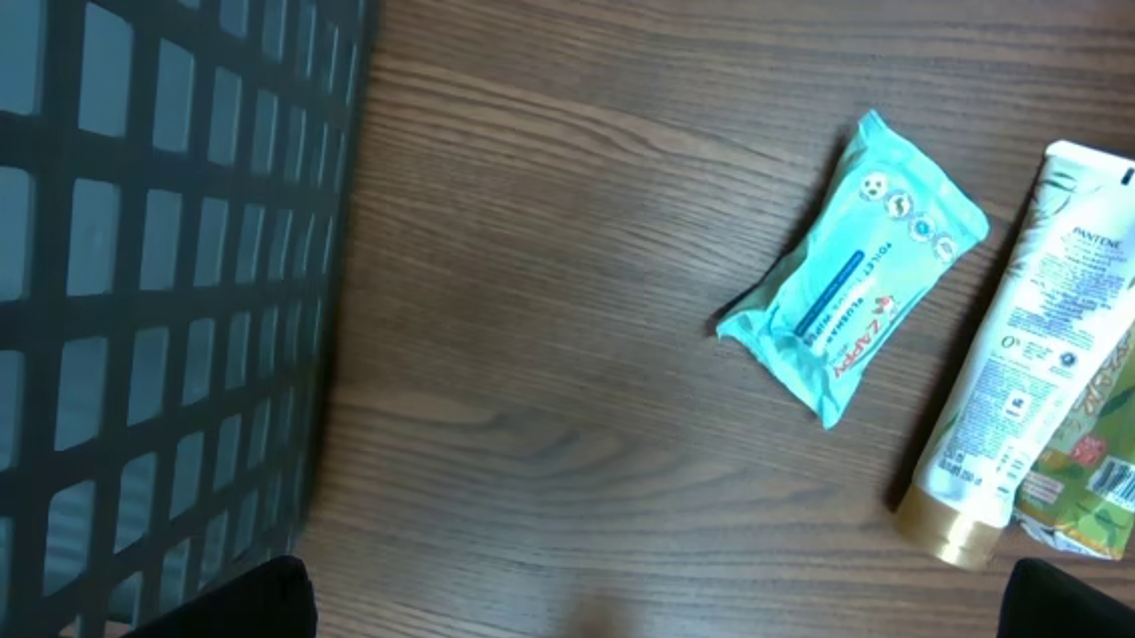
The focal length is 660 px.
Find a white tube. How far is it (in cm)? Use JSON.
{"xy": [1119, 212], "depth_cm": 30.8}
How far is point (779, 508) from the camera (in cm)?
35.7
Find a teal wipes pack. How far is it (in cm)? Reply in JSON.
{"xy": [900, 222], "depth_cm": 30.4}
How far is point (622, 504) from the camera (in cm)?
35.7
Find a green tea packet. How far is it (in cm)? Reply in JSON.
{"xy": [1079, 496], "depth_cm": 30.2}
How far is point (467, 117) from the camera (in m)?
0.33
